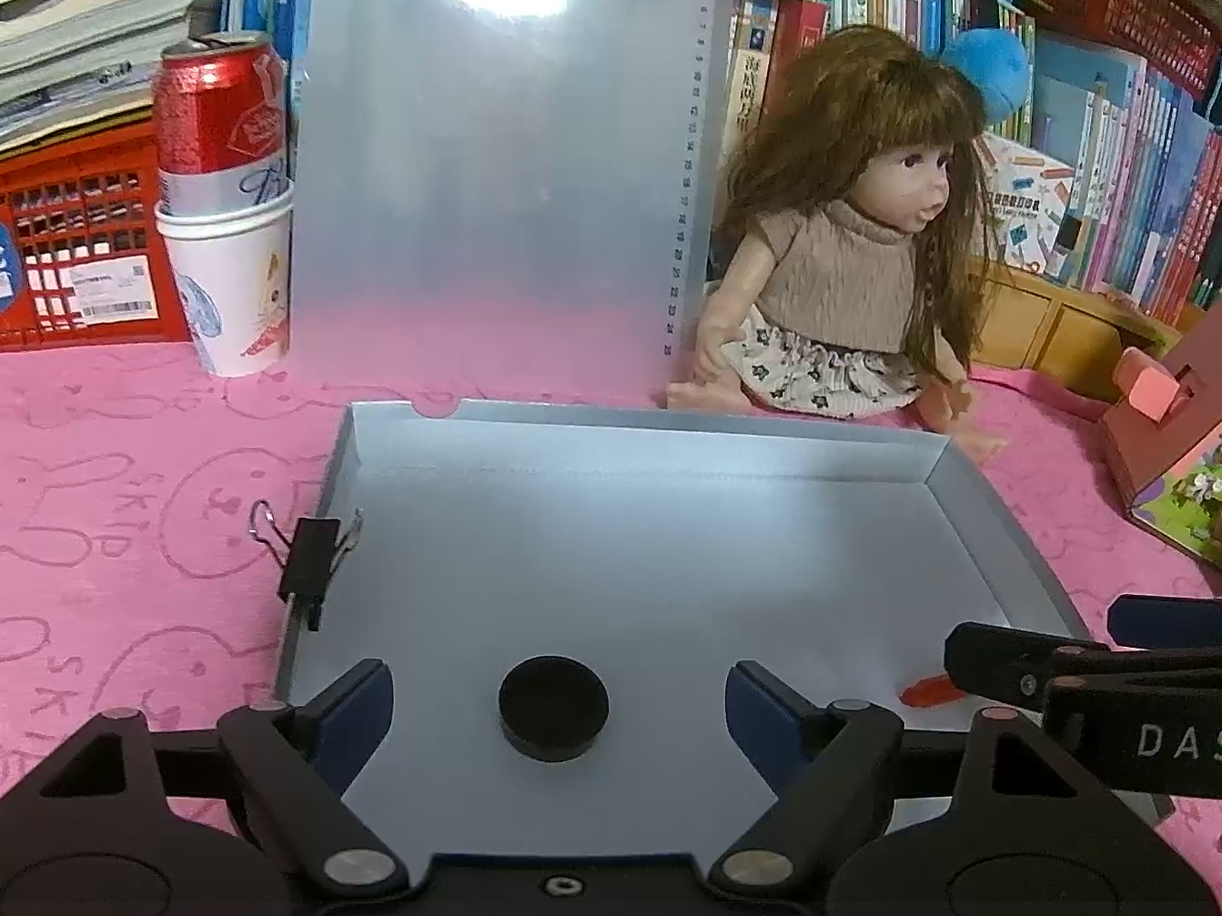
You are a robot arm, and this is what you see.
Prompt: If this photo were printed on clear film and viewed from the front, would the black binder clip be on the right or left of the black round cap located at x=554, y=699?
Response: Left.

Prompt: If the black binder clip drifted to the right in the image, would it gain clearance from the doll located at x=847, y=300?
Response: No.

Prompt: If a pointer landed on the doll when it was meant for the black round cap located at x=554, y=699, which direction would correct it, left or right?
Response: Left.

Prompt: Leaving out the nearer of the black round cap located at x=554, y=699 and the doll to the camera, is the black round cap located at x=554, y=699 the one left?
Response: No.

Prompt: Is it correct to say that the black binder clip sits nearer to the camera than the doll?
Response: Yes.

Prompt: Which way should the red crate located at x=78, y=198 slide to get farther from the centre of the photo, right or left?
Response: Left.

